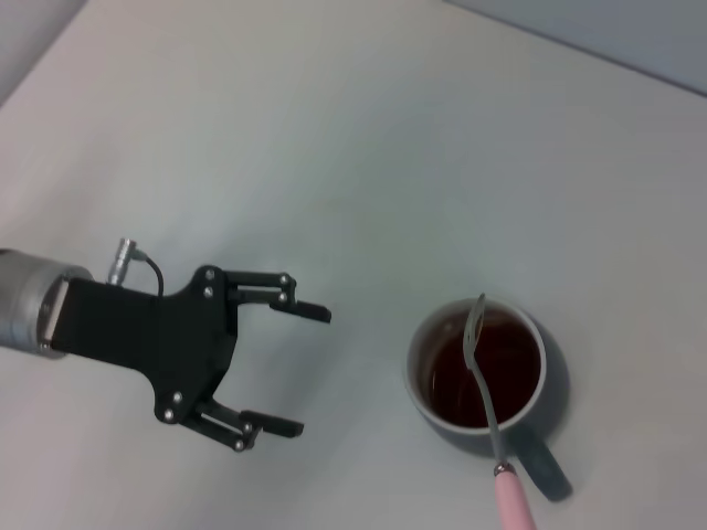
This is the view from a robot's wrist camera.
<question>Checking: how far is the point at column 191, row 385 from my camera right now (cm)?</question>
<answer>Approximately 35.0 cm.</answer>
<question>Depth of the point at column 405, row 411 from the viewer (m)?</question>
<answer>Approximately 0.459 m.</answer>
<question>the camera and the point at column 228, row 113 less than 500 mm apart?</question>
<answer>No.</answer>
